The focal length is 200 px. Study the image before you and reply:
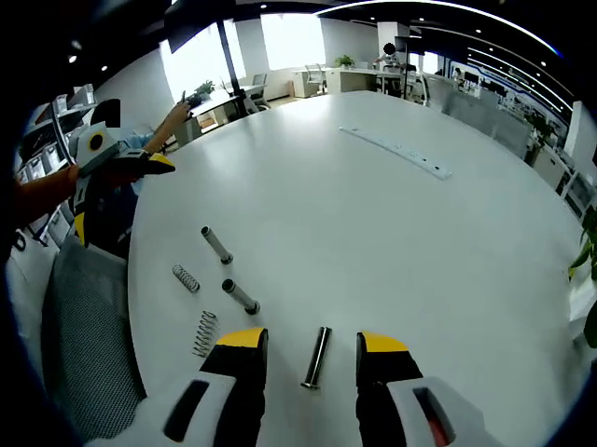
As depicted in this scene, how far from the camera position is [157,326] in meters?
0.182

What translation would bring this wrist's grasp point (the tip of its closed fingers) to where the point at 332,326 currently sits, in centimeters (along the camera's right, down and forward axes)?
(2.0, 2.2, 5.0)

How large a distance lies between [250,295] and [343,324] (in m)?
0.103

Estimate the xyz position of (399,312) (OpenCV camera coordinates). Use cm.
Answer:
(9.2, 7.3, 17.3)

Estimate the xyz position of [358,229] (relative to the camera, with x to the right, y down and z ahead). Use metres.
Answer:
(0.064, -0.012, 0.244)

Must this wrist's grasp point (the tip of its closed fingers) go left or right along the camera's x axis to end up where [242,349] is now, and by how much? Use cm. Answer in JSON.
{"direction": "left", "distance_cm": 3.7}

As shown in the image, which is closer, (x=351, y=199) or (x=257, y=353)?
(x=257, y=353)

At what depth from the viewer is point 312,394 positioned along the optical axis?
136 mm

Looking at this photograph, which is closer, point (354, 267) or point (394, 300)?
point (394, 300)

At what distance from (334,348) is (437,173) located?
35.3cm

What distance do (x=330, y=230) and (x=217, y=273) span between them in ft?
0.498

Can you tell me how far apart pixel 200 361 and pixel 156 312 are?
0.102 meters

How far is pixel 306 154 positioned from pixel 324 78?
4.176 m

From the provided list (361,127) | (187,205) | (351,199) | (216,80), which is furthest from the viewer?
(216,80)

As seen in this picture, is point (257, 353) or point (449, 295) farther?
point (449, 295)

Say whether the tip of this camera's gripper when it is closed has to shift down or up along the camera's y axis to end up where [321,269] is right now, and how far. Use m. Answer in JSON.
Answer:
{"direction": "up", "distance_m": 0.028}

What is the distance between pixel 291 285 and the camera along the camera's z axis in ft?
0.679

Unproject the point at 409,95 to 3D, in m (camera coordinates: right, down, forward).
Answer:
(2.092, -2.974, 2.882)

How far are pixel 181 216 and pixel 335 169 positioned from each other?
29.2 centimetres

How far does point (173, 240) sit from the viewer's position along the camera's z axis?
272 mm

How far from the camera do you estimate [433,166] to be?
0.324 meters

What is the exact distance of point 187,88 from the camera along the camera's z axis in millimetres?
2474

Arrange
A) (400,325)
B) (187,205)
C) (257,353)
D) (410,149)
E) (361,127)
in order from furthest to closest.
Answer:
(361,127) > (410,149) > (187,205) > (400,325) > (257,353)

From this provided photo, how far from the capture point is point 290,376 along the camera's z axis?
0.148 metres

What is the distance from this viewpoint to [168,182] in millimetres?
414

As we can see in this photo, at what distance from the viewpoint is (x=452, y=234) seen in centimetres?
22.1

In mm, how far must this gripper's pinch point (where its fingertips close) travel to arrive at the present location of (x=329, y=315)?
61
